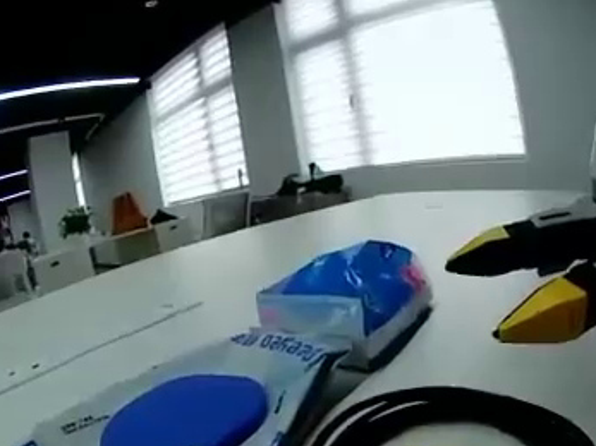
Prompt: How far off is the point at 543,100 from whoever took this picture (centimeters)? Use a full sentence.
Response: The distance between the lens and the point at 543,100 is 169 cm.

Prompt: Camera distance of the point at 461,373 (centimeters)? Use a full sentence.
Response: The z-distance from the camera to the point at 461,373 is 21 cm.

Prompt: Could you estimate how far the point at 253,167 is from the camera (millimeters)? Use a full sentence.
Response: Seen from the camera, the point at 253,167 lies at a depth of 3292 mm.

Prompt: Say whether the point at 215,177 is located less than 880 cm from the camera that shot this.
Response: Yes

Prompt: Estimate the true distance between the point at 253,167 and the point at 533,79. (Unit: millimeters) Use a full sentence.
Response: The segment joining the point at 253,167 and the point at 533,79 has a length of 2405 mm.

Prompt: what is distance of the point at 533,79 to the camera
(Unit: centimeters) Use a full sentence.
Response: The distance from the camera to the point at 533,79 is 171 cm.

